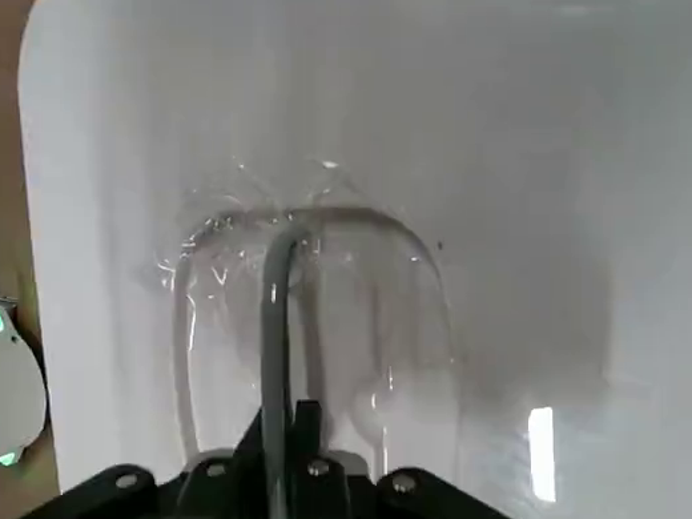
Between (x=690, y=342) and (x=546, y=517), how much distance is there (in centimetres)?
6.8

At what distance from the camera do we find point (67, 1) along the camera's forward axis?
6.65 inches

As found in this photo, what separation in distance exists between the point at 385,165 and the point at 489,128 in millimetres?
32

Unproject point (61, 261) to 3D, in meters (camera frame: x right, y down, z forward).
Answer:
(-0.106, 0.001, 0.187)

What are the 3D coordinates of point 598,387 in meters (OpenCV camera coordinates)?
(0.072, 0.037, 0.153)

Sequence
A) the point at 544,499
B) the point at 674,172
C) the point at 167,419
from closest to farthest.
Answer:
the point at 674,172 → the point at 544,499 → the point at 167,419

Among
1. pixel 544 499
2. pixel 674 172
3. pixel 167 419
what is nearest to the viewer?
pixel 674 172

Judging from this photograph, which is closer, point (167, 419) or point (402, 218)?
point (402, 218)

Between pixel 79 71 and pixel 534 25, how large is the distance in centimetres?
14.9

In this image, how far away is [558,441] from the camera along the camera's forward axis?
159mm

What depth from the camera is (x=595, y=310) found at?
149mm

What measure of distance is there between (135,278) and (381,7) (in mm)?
126

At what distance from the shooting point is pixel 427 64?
0.490 feet

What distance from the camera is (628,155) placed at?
14.0 centimetres

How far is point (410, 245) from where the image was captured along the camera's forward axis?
0.529 feet

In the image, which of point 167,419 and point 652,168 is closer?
point 652,168

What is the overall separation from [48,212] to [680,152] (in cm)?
20.2

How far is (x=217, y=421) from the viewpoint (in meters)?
0.19

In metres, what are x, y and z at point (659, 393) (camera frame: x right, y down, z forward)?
(0.087, 0.037, 0.149)

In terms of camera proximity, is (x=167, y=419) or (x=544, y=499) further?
(x=167, y=419)

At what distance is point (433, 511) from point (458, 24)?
0.12 m

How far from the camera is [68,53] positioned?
0.567ft

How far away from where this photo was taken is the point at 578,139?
14.2cm
